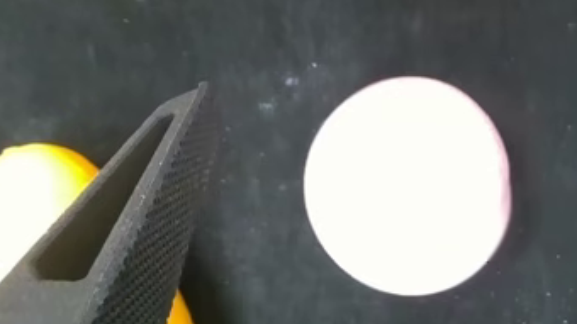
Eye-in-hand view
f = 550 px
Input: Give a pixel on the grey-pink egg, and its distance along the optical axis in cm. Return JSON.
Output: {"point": [408, 185], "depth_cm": 15.6}
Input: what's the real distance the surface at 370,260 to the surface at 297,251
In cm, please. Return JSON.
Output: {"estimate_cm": 4.9}
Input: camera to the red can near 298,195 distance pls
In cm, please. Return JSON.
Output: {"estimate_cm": null}
